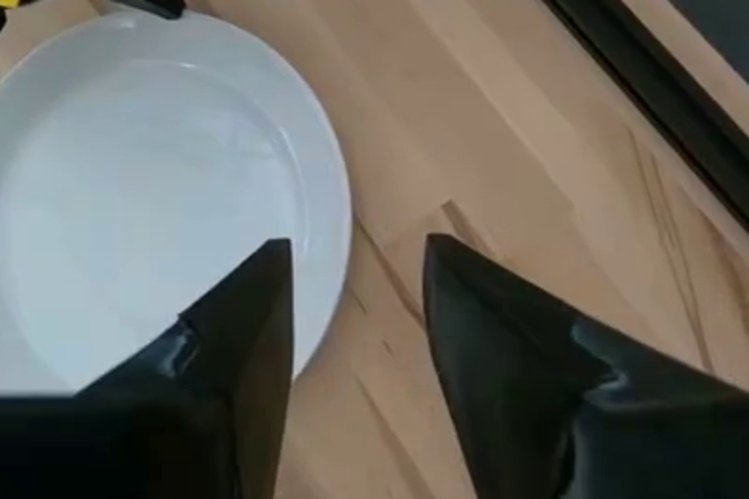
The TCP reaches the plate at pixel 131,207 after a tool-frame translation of 4in left, 3in down and 8in forward.
